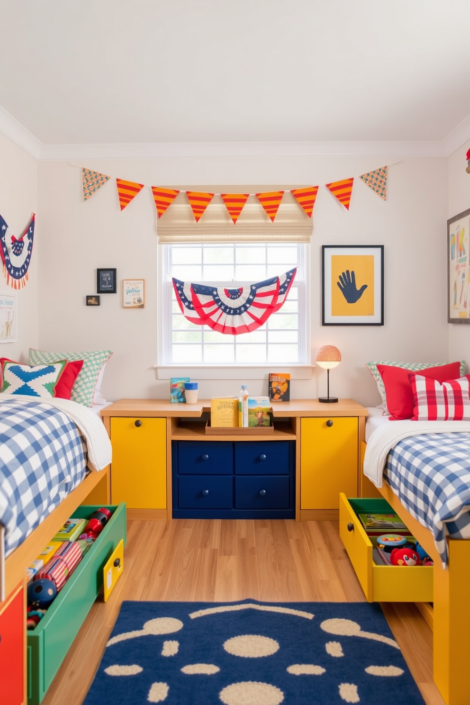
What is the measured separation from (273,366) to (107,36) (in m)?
2.15

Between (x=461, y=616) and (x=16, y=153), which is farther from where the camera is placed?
(x=16, y=153)

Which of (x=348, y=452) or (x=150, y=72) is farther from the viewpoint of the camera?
(x=348, y=452)

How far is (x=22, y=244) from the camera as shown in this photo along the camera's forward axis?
3.17 meters

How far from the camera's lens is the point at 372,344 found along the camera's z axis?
3396 millimetres

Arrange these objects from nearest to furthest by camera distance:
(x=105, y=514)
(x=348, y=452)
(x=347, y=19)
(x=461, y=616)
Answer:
(x=461, y=616), (x=347, y=19), (x=105, y=514), (x=348, y=452)

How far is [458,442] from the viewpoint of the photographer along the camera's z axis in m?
2.10

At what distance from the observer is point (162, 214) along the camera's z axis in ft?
11.1

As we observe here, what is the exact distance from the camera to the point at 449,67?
2396 millimetres

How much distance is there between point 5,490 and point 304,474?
1945 millimetres

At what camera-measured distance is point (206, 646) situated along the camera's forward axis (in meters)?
1.78

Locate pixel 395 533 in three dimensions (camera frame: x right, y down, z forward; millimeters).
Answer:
(783, 883, 2305)

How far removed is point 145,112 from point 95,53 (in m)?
0.60

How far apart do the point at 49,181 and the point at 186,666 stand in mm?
3133

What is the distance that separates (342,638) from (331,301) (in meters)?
2.16

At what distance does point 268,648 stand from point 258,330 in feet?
7.14

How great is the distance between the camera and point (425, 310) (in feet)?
11.1

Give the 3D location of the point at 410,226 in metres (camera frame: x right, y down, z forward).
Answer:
(1.25, -0.90, 3.37)

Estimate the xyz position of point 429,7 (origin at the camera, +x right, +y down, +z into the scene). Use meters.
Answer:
(0.81, -1.42, 1.96)

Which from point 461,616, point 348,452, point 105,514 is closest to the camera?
point 461,616

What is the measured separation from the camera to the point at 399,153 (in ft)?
11.0

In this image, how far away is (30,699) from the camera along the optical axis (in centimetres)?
146
